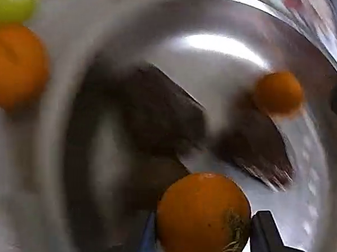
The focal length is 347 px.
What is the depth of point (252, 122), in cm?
20.2
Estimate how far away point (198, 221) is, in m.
0.110
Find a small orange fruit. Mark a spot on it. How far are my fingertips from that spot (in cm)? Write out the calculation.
Where the fingertips would meet: pixel (198, 218), depth ~ 13.1 cm
Small orange fruit: pixel (278, 93), depth ~ 21.7 cm
Ahead = object depth - fingertip depth = 21.7 - 13.1 = 8.6 cm
Right of the fingertips ~ 5.1 cm
Down from the fingertips ~ -5.7 cm
Straight-line distance = sqrt(ahead**2 + right**2 + down**2) = sqrt(8.6**2 + 5.1**2 + (-5.7)**2) = 11.5 cm
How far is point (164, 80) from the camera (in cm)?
18.4
